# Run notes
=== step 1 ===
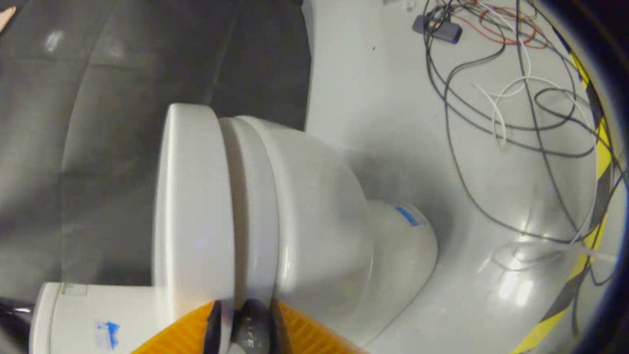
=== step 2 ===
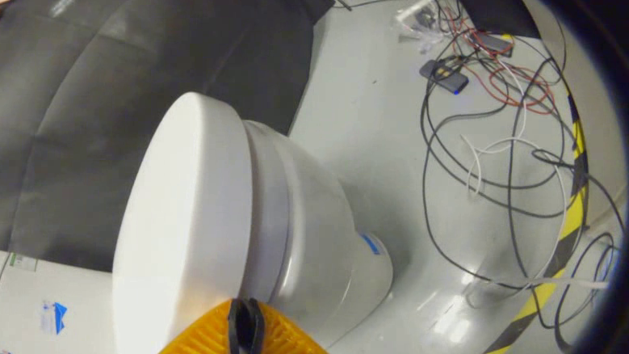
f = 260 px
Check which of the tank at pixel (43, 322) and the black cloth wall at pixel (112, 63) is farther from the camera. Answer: Looking at the tank at pixel (43, 322) and the black cloth wall at pixel (112, 63), the one further back is the black cloth wall.
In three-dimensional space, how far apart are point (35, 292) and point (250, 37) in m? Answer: The straight-line distance between point (35, 292) and point (250, 37) is 0.859 meters.
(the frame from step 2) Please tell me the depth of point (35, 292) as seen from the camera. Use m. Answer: The range from the camera to point (35, 292) is 0.208 meters.
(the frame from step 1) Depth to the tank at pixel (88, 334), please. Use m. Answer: The estimated depth of the tank at pixel (88, 334) from the camera is 0.244 meters.
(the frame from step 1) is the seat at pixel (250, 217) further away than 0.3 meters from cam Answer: no
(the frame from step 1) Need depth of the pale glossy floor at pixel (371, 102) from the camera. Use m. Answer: The camera is separated from the pale glossy floor at pixel (371, 102) by 0.565 meters.
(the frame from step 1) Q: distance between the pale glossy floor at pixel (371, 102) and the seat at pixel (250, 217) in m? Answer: The pale glossy floor at pixel (371, 102) and the seat at pixel (250, 217) sit about 0.504 meters from each other.
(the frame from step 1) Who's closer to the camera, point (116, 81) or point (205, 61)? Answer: Between point (116, 81) and point (205, 61), the one closer to the camera is point (116, 81).
